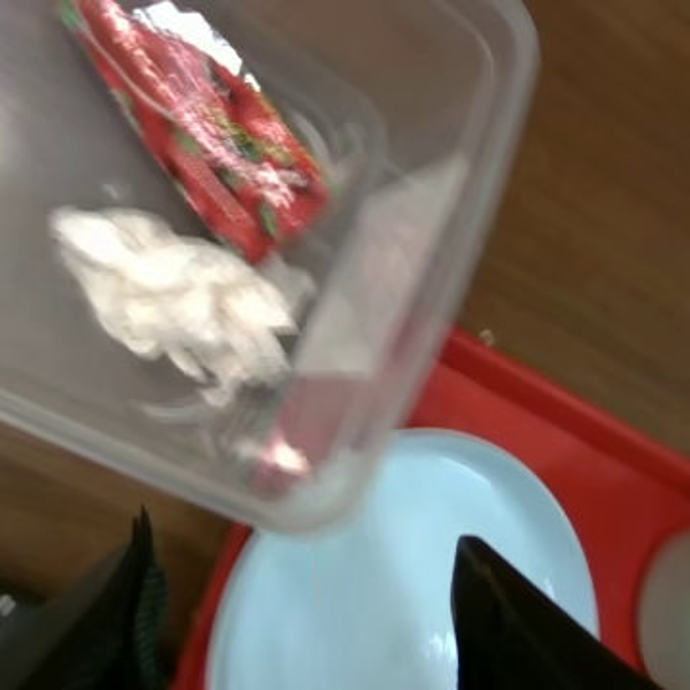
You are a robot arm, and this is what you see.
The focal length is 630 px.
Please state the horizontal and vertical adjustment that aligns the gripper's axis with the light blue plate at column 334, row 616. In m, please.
You'd move 0.012 m right and 0.145 m down.
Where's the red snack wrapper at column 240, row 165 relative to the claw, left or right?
I'd say left.
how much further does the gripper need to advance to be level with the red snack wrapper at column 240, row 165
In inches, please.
Around 7.3 in forward.
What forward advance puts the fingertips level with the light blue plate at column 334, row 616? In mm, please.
It's 115 mm.
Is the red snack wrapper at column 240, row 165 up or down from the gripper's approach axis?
Move up.
